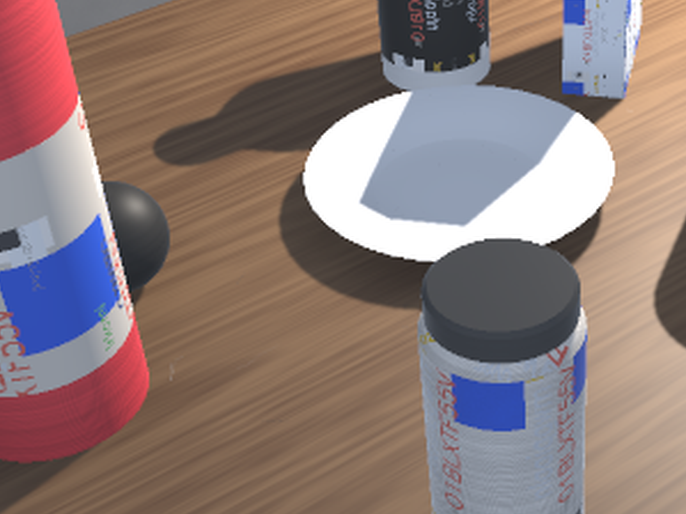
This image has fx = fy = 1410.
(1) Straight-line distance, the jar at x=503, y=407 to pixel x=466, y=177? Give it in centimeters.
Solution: 30.2 cm
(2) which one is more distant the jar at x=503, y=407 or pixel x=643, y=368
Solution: pixel x=643, y=368
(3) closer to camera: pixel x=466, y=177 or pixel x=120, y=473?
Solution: pixel x=120, y=473
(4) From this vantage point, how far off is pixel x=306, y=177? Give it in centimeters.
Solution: 77.2 cm
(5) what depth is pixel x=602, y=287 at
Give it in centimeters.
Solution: 70.3 cm
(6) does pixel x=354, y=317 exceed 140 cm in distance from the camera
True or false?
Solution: false
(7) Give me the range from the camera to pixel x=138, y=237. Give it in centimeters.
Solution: 70.3 cm
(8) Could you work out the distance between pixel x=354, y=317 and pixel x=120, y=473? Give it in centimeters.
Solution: 13.9 cm
